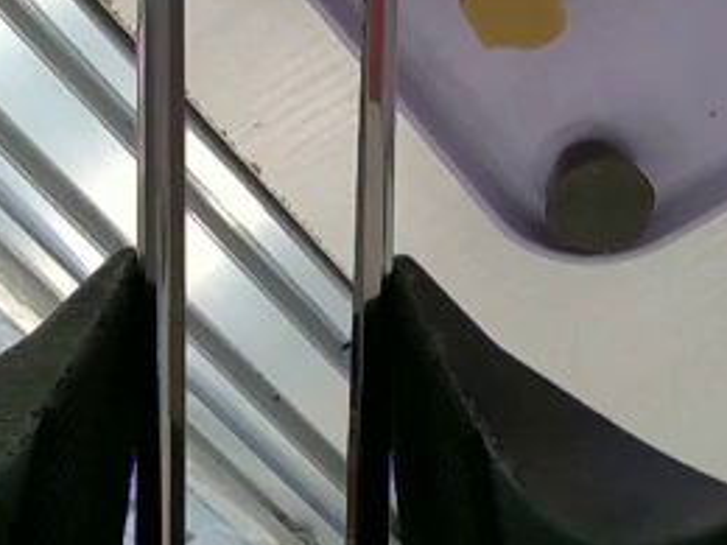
range to the spot at pixel (596, 426) ... 9 centimeters.
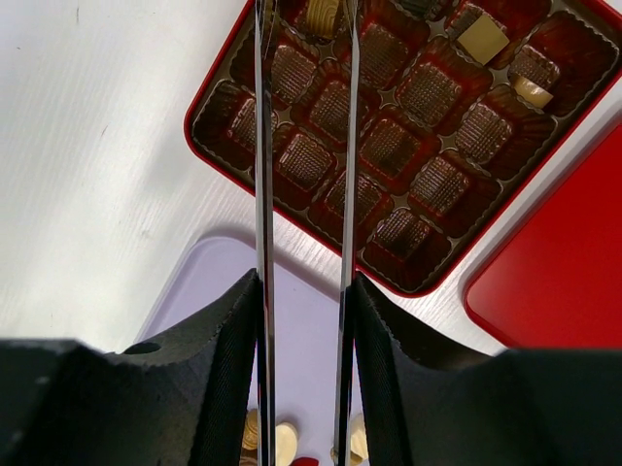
range to the spot at pixel (600, 149) ... 25 centimeters.
